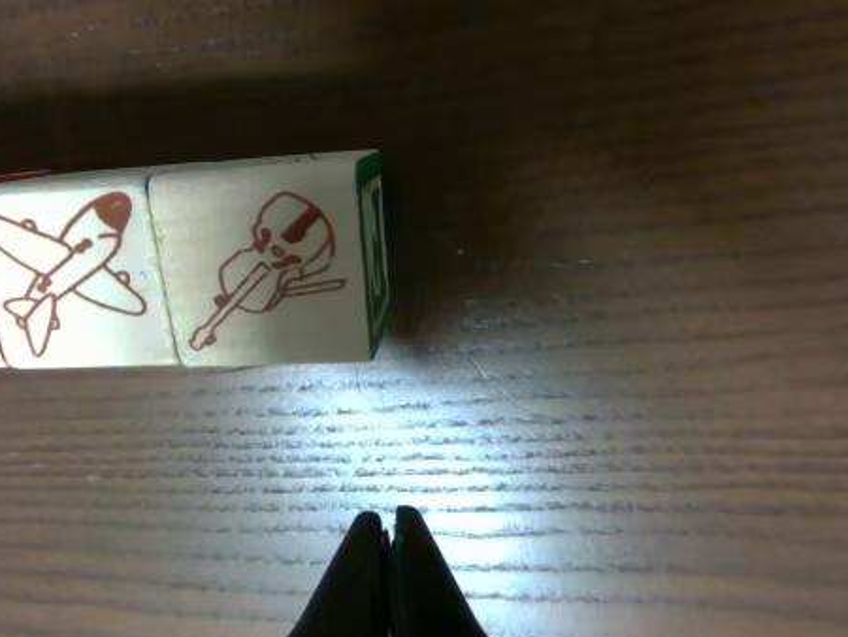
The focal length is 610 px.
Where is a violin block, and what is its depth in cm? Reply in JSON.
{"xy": [272, 244], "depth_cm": 8.6}
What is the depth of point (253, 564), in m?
0.14
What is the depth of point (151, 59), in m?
0.11
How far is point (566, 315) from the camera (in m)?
0.12
